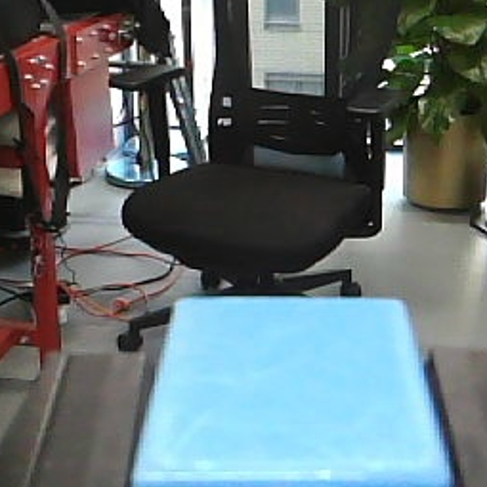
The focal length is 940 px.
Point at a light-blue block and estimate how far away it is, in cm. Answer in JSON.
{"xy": [291, 476], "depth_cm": 8.3}
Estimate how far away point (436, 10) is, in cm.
280.4
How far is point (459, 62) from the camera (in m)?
2.713
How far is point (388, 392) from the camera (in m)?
0.094
